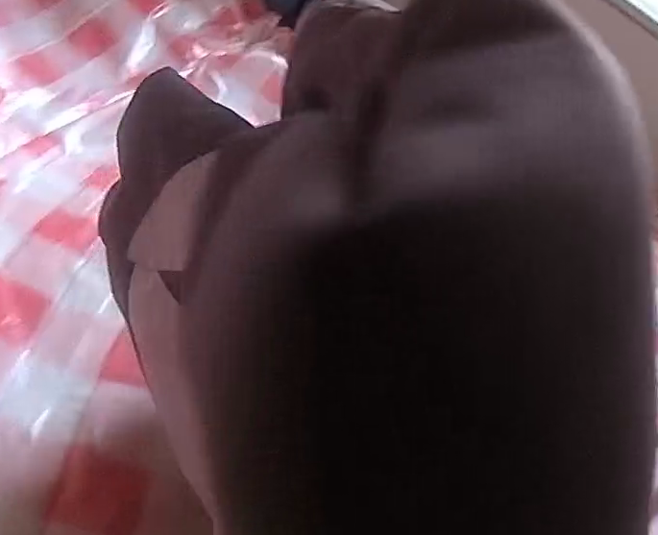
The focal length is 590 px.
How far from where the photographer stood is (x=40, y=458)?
0.283 metres

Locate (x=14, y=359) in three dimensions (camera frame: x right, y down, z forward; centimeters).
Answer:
(-20.1, 5.1, 33.2)

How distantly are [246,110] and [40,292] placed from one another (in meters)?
0.477

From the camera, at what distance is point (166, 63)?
0.778m

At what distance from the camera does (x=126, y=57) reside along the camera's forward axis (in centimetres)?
74.1

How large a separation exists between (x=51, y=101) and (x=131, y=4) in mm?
237

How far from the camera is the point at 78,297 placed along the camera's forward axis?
1.331ft

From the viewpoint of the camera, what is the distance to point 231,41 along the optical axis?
87.3 centimetres

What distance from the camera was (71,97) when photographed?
64.7 centimetres

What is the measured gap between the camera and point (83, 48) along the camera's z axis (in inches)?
27.79

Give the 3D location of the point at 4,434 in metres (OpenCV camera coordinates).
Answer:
(-0.185, 0.084, 0.285)

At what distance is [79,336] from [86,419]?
72mm

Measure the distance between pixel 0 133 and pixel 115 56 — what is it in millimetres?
256

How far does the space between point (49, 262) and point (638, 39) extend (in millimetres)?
1234

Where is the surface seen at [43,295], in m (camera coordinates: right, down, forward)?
(-0.208, 0.014, 0.393)

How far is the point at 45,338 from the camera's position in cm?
35.9

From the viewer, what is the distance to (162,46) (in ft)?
2.580
